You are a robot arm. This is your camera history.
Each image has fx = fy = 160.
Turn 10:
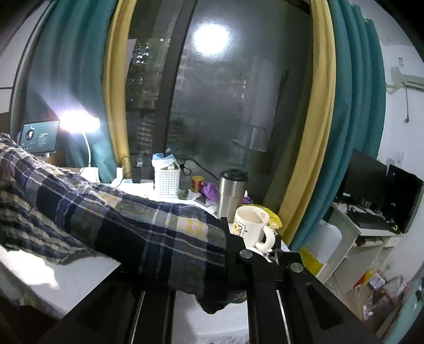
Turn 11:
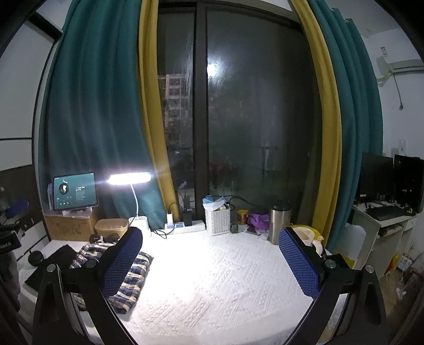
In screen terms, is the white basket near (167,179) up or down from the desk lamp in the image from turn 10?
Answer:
down
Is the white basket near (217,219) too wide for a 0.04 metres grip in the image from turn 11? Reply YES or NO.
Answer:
YES
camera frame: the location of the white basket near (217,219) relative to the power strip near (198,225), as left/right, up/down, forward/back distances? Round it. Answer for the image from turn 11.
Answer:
0.09 metres right, 0.04 metres up, 0.06 metres back
